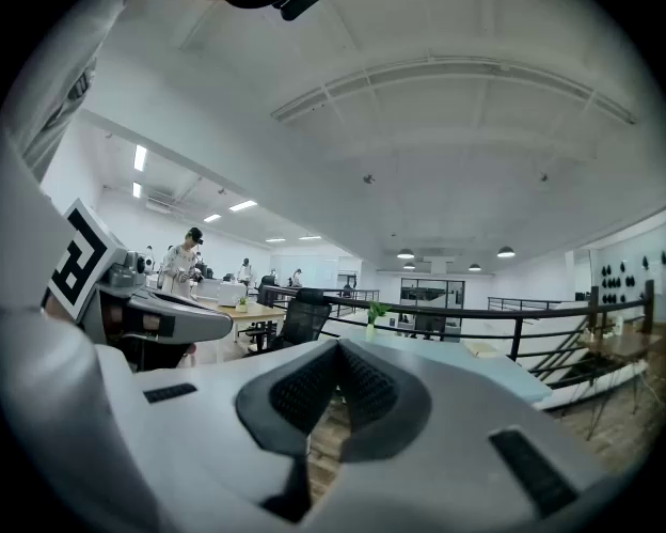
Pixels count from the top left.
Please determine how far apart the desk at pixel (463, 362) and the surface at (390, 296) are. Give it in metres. 6.24 m.
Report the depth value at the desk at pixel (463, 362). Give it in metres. 0.69 m.
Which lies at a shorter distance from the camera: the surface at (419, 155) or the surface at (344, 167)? The surface at (419, 155).
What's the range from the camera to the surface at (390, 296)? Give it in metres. 6.64 m.
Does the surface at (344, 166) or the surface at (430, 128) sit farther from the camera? The surface at (344, 166).
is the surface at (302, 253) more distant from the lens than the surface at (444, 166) Yes.
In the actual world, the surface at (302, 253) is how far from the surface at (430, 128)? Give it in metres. 5.71 m.
